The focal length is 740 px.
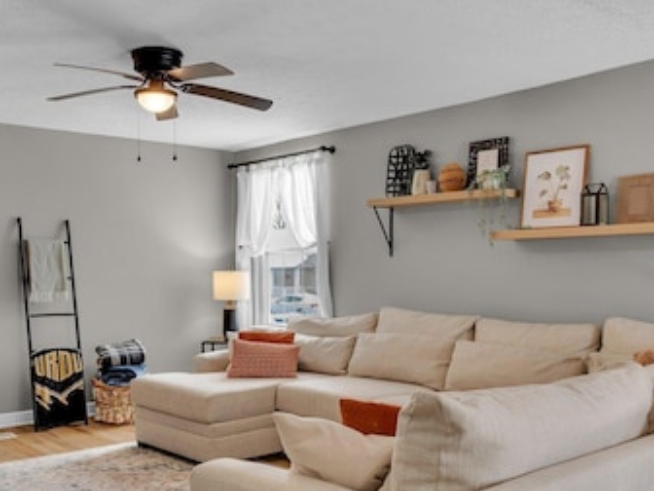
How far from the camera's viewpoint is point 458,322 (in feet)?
17.1

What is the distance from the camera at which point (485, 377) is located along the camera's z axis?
4574 millimetres

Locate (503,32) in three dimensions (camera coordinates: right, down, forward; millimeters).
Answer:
(872, -1071, 3890)

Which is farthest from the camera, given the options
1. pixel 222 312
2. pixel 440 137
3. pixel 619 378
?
pixel 222 312

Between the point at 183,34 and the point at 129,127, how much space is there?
8.41 feet

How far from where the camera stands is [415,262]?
5.82 m

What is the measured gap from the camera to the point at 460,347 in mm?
4874

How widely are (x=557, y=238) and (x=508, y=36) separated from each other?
5.10 ft

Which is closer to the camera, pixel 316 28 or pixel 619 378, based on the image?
pixel 619 378

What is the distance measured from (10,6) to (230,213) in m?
4.21

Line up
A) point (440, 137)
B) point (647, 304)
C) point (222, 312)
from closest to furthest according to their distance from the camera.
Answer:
point (647, 304) → point (440, 137) → point (222, 312)

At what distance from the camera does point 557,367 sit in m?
4.33

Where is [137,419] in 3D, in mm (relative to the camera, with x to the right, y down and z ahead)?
(-1347, 1237, 5076)

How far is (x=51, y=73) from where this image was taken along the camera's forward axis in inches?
171

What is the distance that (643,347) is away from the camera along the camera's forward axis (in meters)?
4.25

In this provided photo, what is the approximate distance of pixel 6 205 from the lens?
580 centimetres

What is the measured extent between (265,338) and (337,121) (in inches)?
72.0

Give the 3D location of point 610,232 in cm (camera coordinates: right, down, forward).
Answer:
(163, -7, 453)

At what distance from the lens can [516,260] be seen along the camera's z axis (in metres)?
5.21

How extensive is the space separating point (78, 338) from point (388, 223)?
9.15ft

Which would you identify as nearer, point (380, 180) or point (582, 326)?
point (582, 326)

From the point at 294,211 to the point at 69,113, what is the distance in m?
2.18

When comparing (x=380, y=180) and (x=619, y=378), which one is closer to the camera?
(x=619, y=378)
